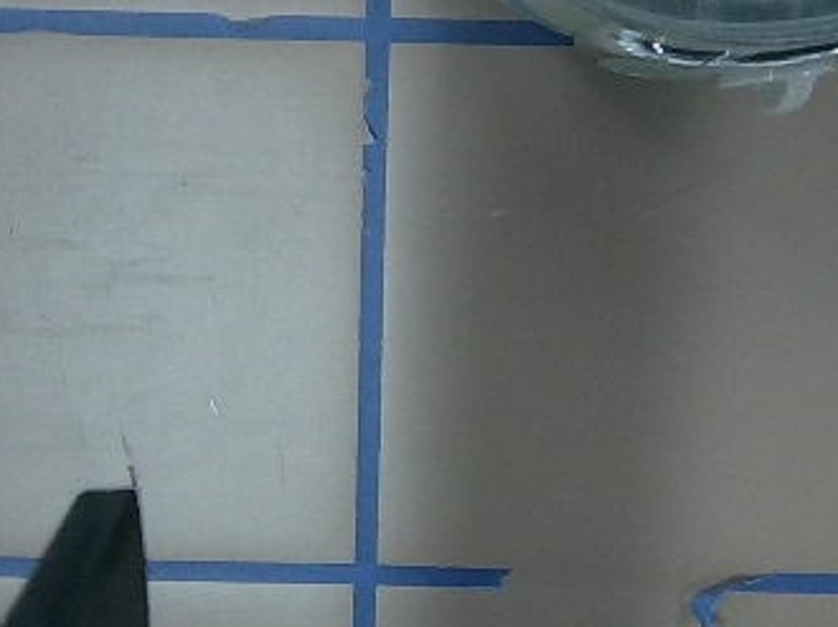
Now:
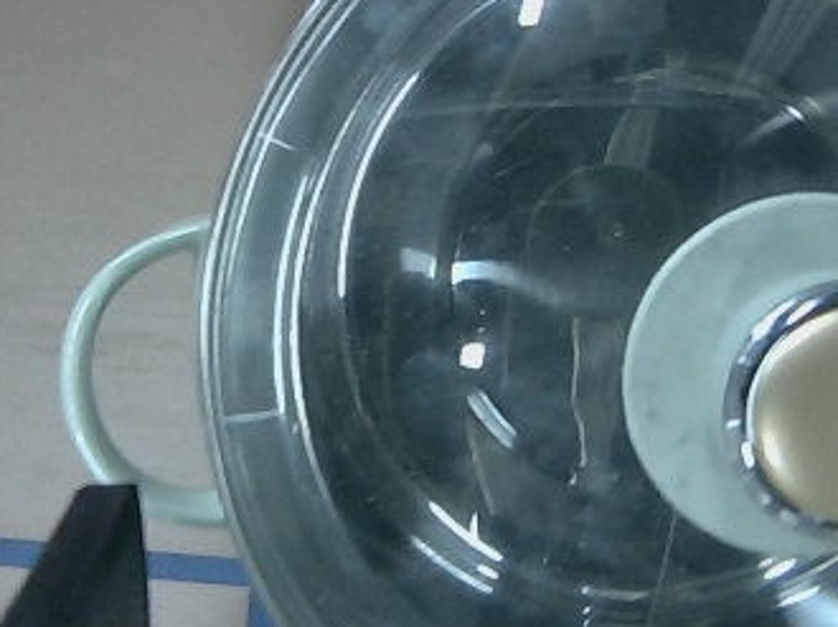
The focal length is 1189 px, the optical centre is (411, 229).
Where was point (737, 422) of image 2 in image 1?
out of view
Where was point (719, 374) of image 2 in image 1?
out of view
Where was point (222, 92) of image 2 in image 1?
out of view
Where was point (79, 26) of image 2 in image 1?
out of view
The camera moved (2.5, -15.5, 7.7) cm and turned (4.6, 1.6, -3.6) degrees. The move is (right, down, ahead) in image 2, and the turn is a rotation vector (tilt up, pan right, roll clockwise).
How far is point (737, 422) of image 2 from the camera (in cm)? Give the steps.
Same point in image 1: out of view, so can't triangulate
Estimated depth: about 19.8 cm
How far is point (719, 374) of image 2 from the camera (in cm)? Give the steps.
Same point in image 1: out of view, so can't triangulate
Estimated depth: about 20.8 cm
